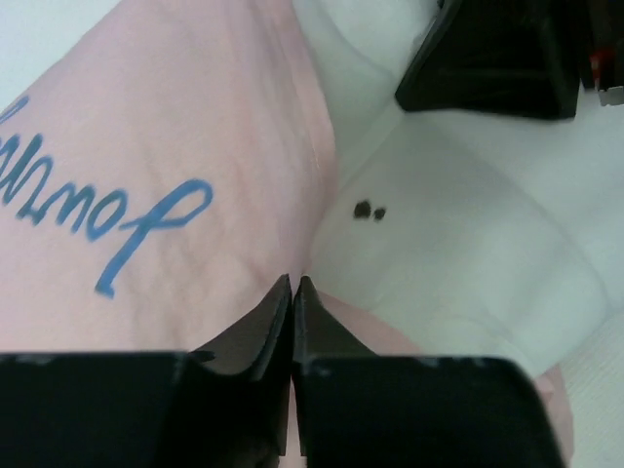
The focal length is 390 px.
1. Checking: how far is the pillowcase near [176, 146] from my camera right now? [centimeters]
27.2 cm, roughly.
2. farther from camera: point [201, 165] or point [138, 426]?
Point [201, 165], by depth.
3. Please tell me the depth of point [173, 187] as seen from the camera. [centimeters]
Around 27.1 cm.
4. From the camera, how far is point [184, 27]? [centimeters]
The depth is 27.2 cm.
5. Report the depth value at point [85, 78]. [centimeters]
That's 28.3 cm.
